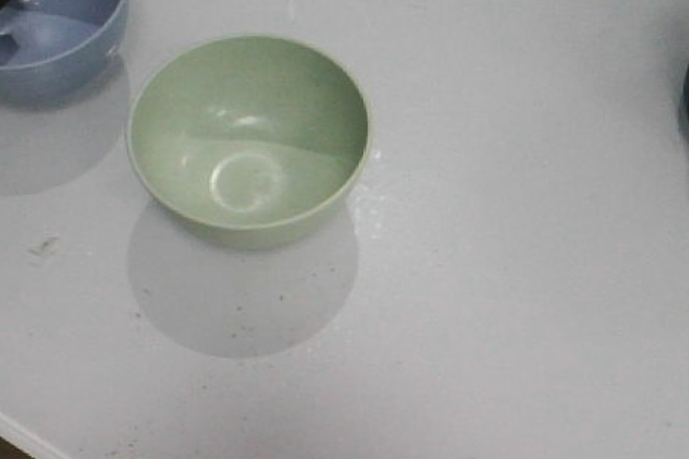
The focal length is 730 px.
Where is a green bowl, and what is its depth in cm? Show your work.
Pixel: (247, 135)
Endpoints: (183, 217), (318, 53)
Span in pixels = sqrt((318 - 183)**2 + (217 - 53)**2) = 212 px
True span ~ 12.0 cm
Distance = focal length * true span / span in pixels = 730 * 12.0 / 212 = 41.3 cm
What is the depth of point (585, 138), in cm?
46.9
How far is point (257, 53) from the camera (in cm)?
42.8
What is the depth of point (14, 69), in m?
0.425
